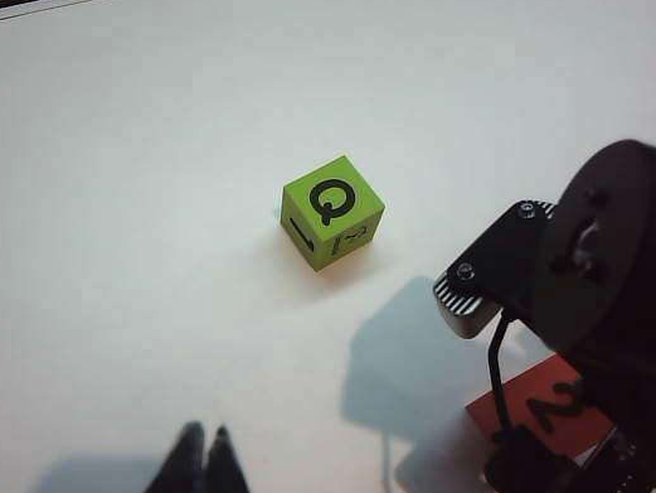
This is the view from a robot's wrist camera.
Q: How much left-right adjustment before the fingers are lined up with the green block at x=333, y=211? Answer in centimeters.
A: 5.4 cm to the right.
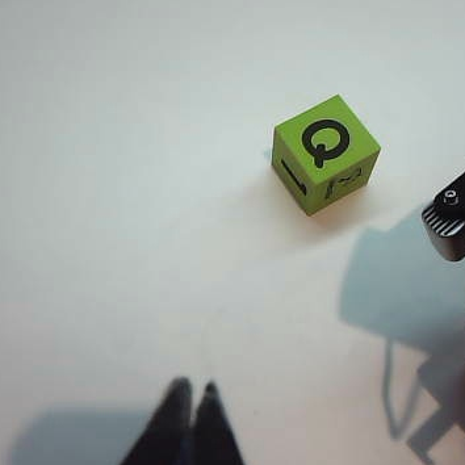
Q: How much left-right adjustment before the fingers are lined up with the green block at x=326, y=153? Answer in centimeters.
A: 5.4 cm to the right.
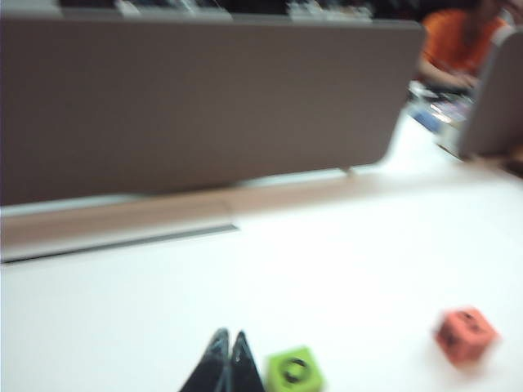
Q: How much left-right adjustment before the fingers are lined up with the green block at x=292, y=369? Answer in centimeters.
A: 3.4 cm to the right.
